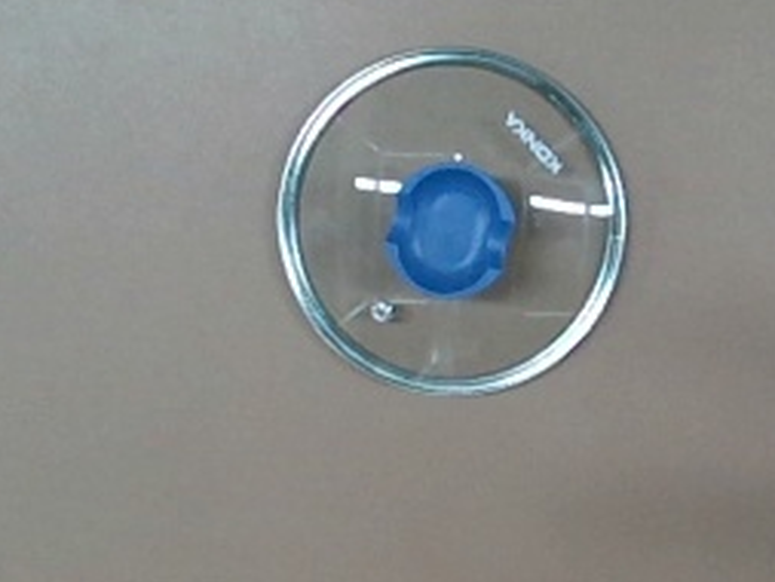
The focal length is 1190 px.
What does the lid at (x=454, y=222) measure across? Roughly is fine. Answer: Approximately 17 cm
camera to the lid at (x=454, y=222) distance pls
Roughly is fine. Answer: Approximately 54 cm
